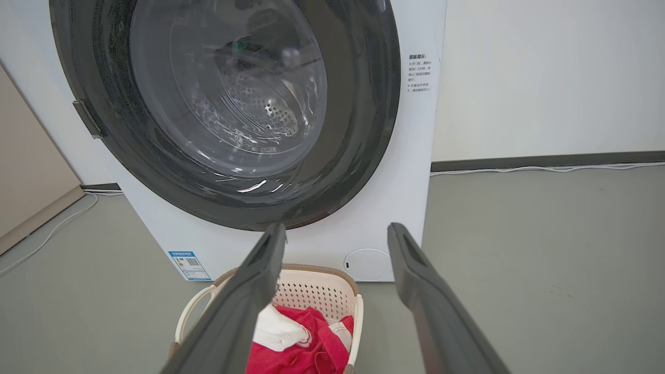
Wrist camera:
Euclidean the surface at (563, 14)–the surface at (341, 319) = 932 mm
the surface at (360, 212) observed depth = 468 mm
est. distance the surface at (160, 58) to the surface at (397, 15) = 343 mm
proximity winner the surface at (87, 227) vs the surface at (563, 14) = The surface at (563, 14)
